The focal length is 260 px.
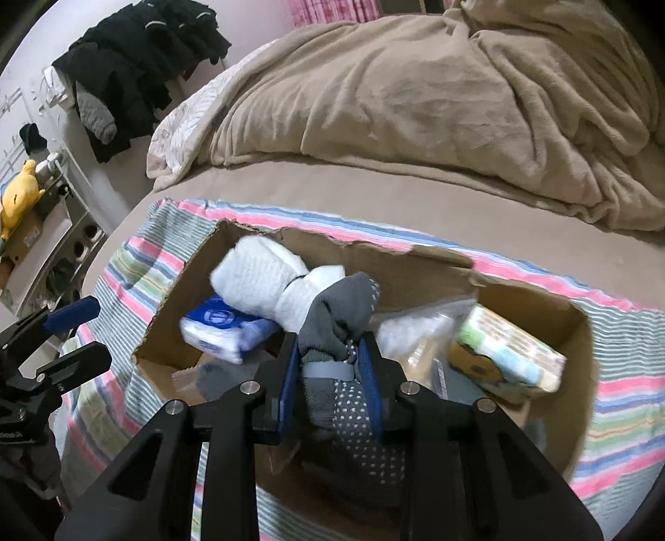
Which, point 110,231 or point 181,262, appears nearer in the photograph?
point 181,262

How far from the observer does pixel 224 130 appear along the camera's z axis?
422mm

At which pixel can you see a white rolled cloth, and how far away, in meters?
(266, 279), 0.141 meters

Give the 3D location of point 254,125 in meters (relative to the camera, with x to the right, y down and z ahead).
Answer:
(-0.128, -0.256, 0.377)

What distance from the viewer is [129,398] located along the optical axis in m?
0.16

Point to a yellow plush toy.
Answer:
(20, 187)

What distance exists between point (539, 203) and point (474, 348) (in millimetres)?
278

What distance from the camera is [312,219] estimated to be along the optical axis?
9.75 inches

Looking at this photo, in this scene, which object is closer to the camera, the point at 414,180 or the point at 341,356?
the point at 341,356

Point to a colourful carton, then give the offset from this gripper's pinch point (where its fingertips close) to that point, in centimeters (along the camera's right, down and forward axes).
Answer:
(506,354), offset (8.2, 0.2, -3.5)

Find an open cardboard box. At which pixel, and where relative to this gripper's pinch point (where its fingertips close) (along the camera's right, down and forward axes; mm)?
(179, 300), offset (-112, -16, 37)

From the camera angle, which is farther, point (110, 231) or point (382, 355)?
point (110, 231)

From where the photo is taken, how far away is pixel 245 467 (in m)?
0.05

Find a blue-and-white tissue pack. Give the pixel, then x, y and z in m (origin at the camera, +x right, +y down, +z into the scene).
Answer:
(220, 328), at (-0.066, 0.034, 0.143)

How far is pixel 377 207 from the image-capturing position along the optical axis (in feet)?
0.97

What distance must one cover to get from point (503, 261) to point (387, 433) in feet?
0.58

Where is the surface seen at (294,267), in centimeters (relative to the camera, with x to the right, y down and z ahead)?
(-2.0, -0.3, 14.7)

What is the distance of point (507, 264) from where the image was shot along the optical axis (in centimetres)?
17.1

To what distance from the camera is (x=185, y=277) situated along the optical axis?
0.552 feet

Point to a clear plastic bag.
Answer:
(420,328)

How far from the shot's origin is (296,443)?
3.81 inches

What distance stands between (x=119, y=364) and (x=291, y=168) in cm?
38.3

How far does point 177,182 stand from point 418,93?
0.54 meters
